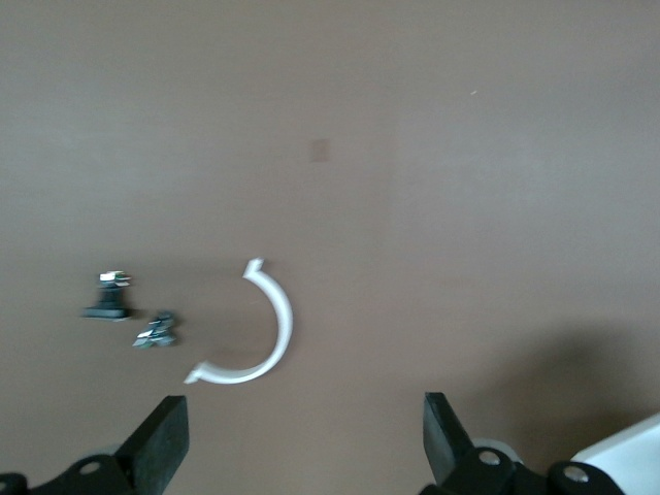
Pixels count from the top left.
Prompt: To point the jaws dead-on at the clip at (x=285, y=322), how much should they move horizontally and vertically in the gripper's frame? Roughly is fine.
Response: left: 0.06 m, then down: 0.07 m

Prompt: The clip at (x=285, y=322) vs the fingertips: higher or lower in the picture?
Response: higher

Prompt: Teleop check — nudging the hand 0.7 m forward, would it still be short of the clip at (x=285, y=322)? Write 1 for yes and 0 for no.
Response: 0

